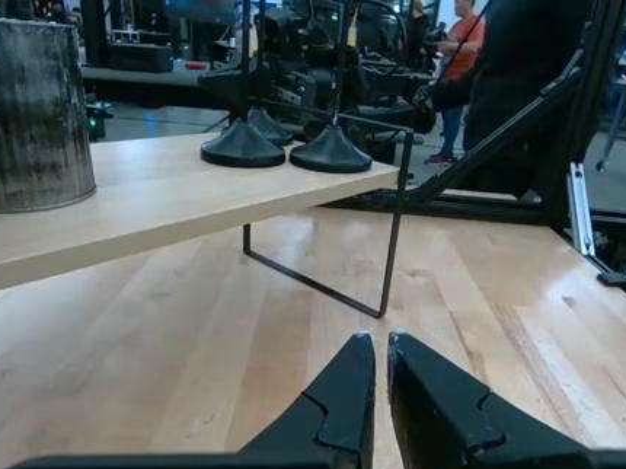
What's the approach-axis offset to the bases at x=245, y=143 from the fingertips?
The bases at x=245, y=143: 0.282 meters.
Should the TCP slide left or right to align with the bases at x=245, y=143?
Easy: left.
